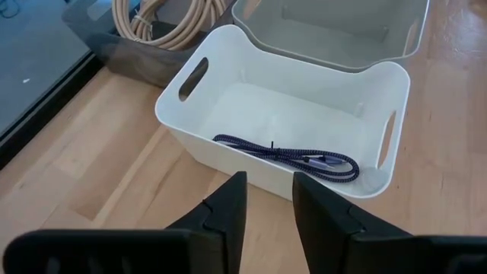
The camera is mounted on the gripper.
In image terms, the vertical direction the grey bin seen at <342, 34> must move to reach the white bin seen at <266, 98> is down.
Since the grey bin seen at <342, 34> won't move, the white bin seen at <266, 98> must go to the right in the image to meet it.
